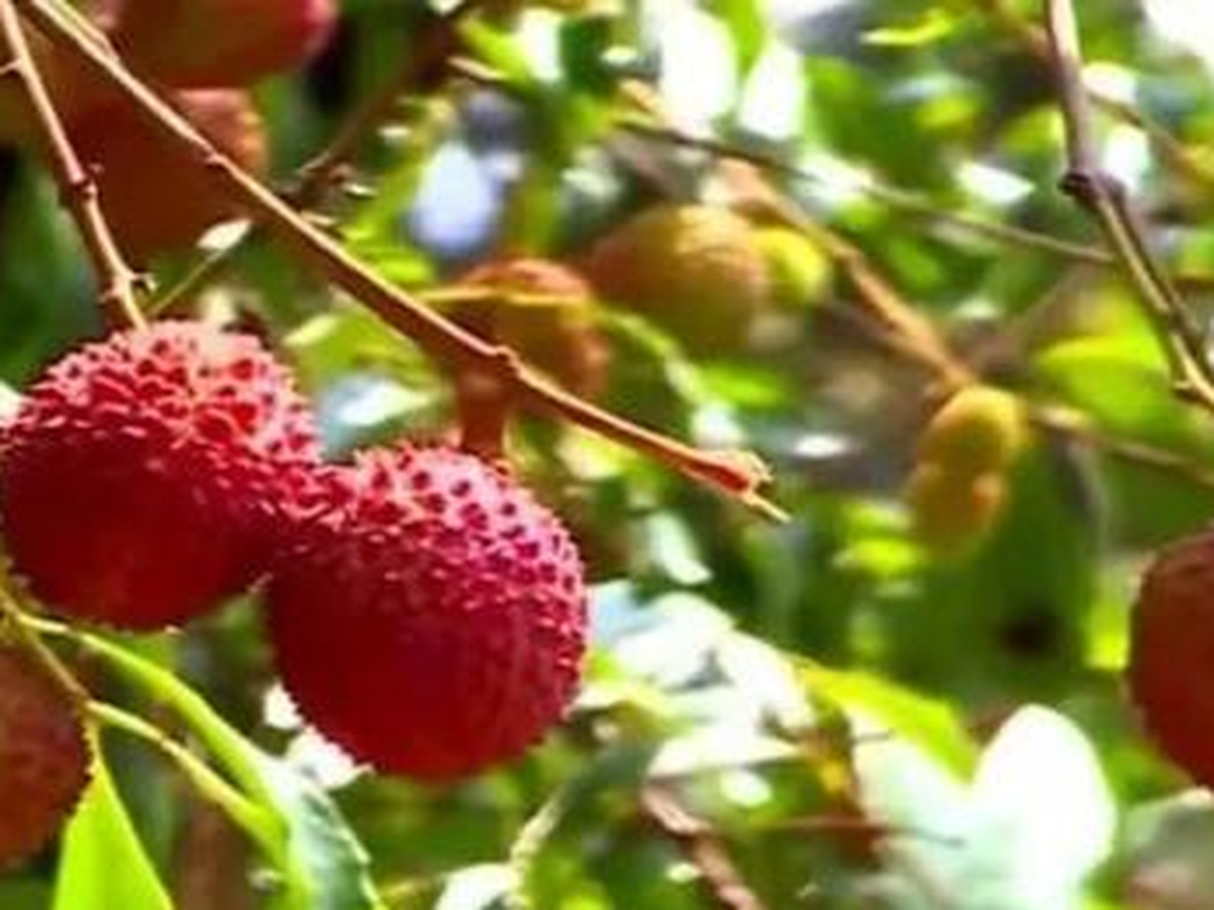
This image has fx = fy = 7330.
What's the depth to the reddish pink fruit at (428, 614)? Answer: 0.73m.
How wide is the reddish pink fruit at (428, 614) where the fingers would close on it? Answer: 0.03m.
